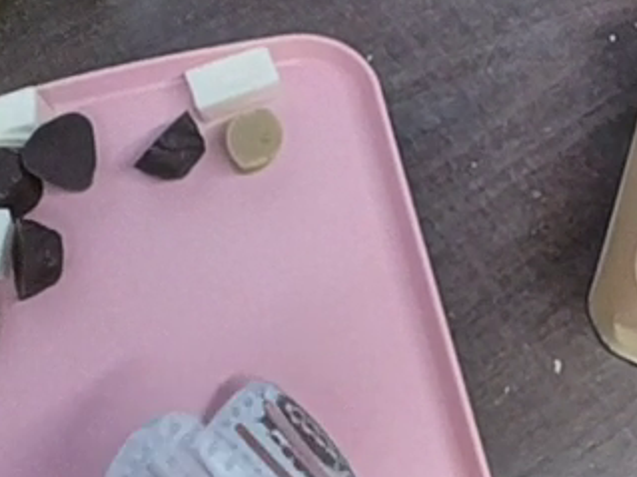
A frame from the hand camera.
<question>Estimate the true distance between the spot at (276, 128) and the spot at (570, 72).
A: 14.8 centimetres
B: 4.8 centimetres
C: 8.4 centimetres
D: 2.7 centimetres</question>
<answer>A</answer>
<question>Verify: the spot at (570, 72) has smaller depth from the camera than the spot at (604, 366).
A: Yes
B: No</question>
<answer>B</answer>
<question>Is the spot at (236, 366) further back in the scene than the spot at (624, 168)?
A: Yes
B: No</question>
<answer>B</answer>
